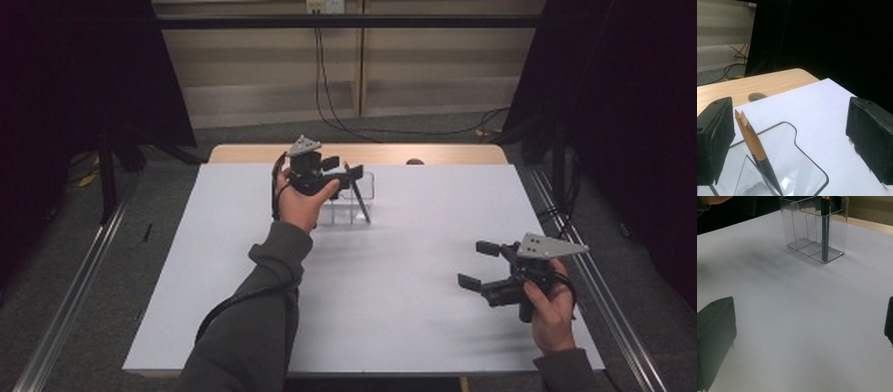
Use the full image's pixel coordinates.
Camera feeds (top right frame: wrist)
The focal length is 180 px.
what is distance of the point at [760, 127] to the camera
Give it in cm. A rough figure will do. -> 29cm, roughly.
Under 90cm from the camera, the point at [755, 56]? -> No.
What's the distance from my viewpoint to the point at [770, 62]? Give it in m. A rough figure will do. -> I'd estimate 1.52m.
